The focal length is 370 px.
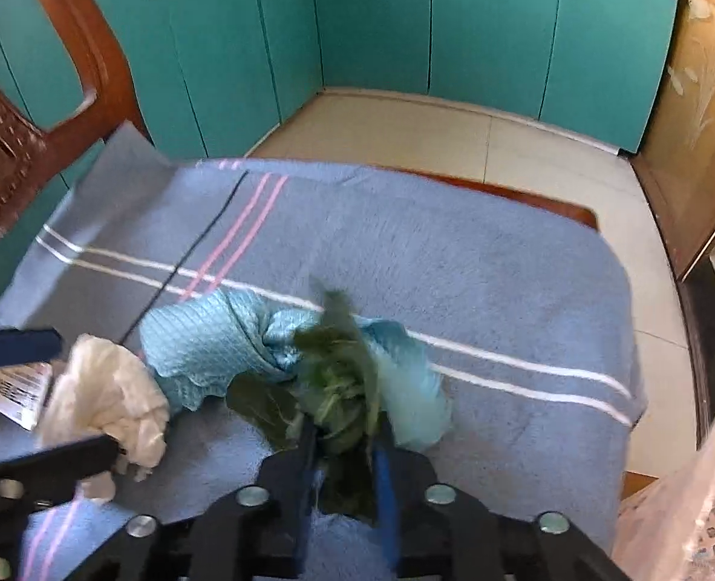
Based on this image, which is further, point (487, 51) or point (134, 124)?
point (487, 51)

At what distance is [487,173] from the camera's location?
1.012 metres

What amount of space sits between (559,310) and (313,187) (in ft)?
0.552

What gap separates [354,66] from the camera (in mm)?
1267

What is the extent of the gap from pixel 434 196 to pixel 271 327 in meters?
0.137

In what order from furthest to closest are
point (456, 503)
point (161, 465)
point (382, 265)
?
point (382, 265), point (161, 465), point (456, 503)

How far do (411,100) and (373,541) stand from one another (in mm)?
1486

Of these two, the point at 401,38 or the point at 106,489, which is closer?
the point at 106,489

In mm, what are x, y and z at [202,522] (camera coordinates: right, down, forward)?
(-32, 47, 60)

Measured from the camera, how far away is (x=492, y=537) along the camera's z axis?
0.057 metres

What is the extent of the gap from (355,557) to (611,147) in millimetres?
1569

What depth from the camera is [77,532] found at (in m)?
0.111

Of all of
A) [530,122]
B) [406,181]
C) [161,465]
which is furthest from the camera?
[530,122]

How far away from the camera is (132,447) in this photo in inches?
4.87

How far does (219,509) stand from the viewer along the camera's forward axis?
0.065 meters

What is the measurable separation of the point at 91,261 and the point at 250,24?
953 mm

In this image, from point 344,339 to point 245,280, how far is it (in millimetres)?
102

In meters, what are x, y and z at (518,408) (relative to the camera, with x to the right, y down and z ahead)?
(0.069, 0.048, 0.142)

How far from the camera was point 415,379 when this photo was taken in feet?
0.442

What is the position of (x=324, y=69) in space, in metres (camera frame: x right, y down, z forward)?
(-0.125, -0.896, 1.308)

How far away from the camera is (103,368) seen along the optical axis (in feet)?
0.410

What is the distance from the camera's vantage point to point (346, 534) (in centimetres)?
11.6

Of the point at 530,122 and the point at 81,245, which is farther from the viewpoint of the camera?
the point at 530,122
